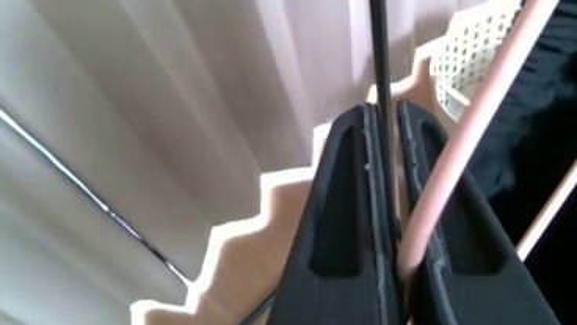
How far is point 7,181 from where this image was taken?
826 millimetres

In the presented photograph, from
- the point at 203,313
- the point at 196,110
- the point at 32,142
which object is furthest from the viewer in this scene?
the point at 203,313

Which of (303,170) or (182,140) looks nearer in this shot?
(182,140)

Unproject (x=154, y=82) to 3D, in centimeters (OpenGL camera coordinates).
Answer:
(-22.9, 13.9, -91.6)

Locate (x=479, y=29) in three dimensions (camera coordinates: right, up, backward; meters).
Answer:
(0.475, 0.334, -1.230)

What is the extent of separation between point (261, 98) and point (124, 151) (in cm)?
33.0

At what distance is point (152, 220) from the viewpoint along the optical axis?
1.095 metres

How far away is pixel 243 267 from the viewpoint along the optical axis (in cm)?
133.4

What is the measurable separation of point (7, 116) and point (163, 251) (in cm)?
49.7

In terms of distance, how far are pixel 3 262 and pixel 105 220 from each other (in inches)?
6.64

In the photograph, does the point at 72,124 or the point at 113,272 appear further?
the point at 113,272

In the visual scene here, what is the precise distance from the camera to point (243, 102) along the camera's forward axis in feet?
3.818

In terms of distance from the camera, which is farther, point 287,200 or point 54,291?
point 287,200

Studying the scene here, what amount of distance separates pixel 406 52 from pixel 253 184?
57.3 cm

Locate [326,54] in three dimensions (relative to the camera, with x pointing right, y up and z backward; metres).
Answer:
(0.094, 0.262, -1.232)

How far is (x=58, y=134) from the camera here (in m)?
0.828

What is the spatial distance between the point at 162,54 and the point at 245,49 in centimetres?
20.4

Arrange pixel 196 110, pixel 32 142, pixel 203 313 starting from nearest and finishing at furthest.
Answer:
1. pixel 32 142
2. pixel 196 110
3. pixel 203 313

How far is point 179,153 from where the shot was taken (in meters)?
1.085

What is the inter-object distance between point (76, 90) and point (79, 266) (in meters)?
0.418

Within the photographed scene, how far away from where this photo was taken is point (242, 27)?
998mm

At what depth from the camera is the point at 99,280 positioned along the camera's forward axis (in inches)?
45.37

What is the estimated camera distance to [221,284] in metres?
1.321
